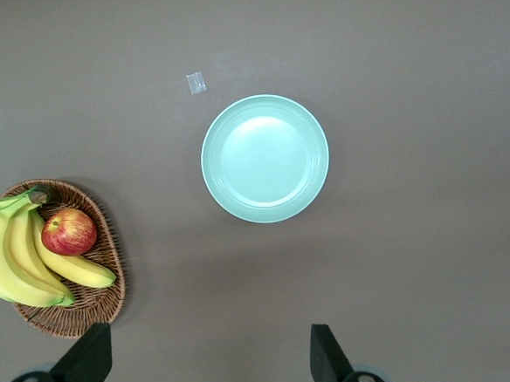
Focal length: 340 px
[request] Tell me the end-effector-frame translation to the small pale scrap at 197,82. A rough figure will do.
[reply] Move the gripper 0.05 meters to the left, 0.22 meters up and 0.38 meters forward.
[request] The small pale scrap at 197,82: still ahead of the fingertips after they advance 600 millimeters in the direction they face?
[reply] nope
